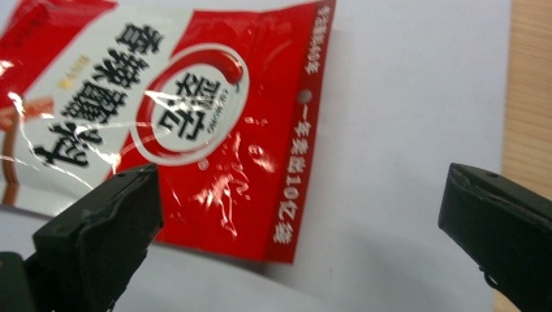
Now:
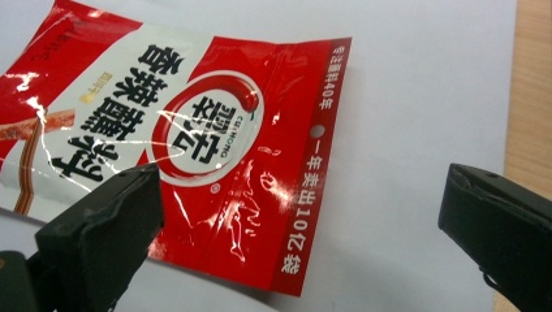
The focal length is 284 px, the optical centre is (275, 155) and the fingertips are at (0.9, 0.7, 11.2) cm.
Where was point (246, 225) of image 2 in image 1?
[236, 198]
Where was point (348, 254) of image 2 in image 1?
[343, 220]
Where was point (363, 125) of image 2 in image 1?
[354, 88]
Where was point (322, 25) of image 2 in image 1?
out of view
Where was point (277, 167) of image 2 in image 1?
[265, 137]
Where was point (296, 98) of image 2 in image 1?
[281, 65]
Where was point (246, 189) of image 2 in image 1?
[235, 162]
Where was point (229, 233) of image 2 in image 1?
[220, 207]
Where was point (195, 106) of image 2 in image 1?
[178, 83]
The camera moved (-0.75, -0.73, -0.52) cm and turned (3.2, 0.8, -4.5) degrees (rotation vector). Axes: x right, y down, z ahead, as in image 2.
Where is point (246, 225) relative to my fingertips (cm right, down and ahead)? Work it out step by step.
Match in image 1: (236, 198)
Lens distortion: small
Corrected for the turn = (236, 198) rotated by (-3.2, -0.8, 4.5) degrees = (228, 211)
Parallax in x = 228 - 246 = -18 px
Pixels from centre = 228 - 275 = -47 px
Depth = (focal length × move right - pixels from centre × move ahead) / parallax = (284 × (-0.75) - (-47) × (-0.52)) / (-18) = (-213 - 24.44) / (-18) = -237.44 / (-18) = 13.2 cm
Right of the camera = (x - centre x) × depth / focal length = (246 - 275) × 13.2 / 284 = -1.3 cm
Down from the camera = (y - centre y) × depth / focal length = (225 - 155) × 13.2 / 284 = 3.3 cm
From the fingertips = (right, down, depth) - fingertips = (-1.3, 3.3, 13.2) - (0.9, 0.7, 11.2) = (-2.2, 2.6, 2.0) cm
Between the fingers? no
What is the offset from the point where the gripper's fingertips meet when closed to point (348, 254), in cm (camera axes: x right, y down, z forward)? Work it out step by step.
Match in image 1: (343, 220)
Lens distortion: small
Corrected for the turn = (343, 220) rotated by (-3.2, -0.8, 4.5) degrees = (334, 242)
Parallax in x = 334 - 348 = -14 px
Pixels from centre = 334 - 275 = 59 px
Depth = (focal length × move right - pixels from centre × move ahead) / parallax = (284 × (-0.75) - 59 × (-0.52)) / (-14) = (-213 - (-30.68)) / (-14) = -182.32 / (-14) = 13.0 cm
Right of the camera = (x - centre x) × depth / focal length = (348 - 275) × 13.0 / 284 = 3.3 cm
Down from the camera = (y - centre y) × depth / focal length = (254 - 155) × 13.0 / 284 = 4.5 cm
From the fingertips = (right, down, depth) - fingertips = (3.3, 4.5, 13.0) - (0.9, 0.7, 11.2) = (2.4, 3.8, 1.8) cm
Between the fingers? no
